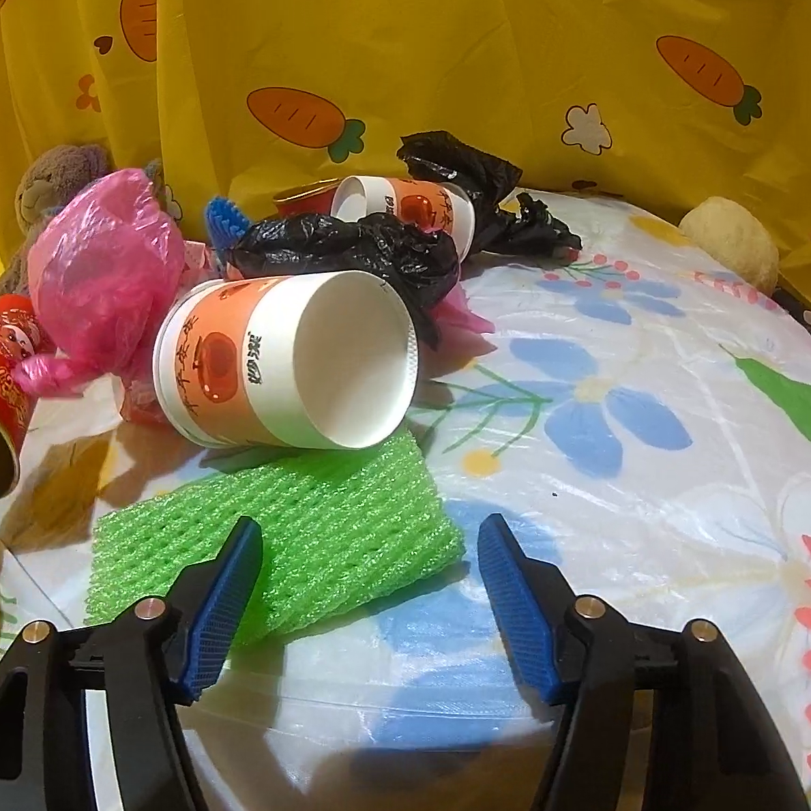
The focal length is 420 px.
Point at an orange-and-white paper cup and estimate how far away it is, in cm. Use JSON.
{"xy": [288, 359], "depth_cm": 11.2}
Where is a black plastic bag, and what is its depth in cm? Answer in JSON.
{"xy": [417, 261], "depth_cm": 16.4}
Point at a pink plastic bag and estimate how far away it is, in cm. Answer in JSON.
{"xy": [103, 286], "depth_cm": 12.8}
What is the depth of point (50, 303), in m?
0.119
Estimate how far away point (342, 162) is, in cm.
47.5
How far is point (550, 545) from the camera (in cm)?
11.7
